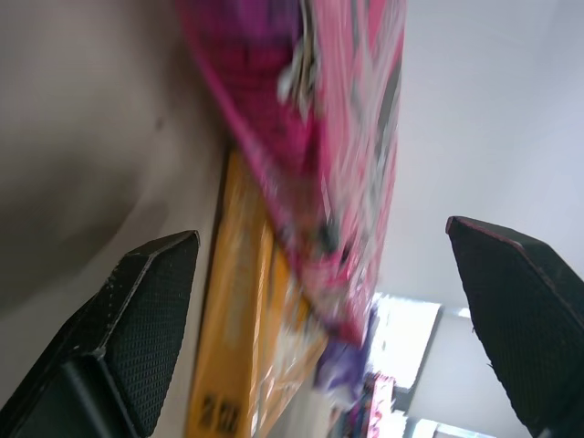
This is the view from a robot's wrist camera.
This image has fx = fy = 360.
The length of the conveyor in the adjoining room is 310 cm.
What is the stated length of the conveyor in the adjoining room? 310 cm
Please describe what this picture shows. Between two dark gripper fingers, a shiny pink package and a yellow-orange package appear on a pale surface, with other blurred items in the background.
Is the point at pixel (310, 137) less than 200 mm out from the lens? yes
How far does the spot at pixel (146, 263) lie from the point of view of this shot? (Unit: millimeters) 72 mm
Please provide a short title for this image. Colourful Packages Before a Gripper
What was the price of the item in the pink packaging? The price cannot be determined from the photo.
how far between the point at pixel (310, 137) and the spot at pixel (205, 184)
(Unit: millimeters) 60 mm
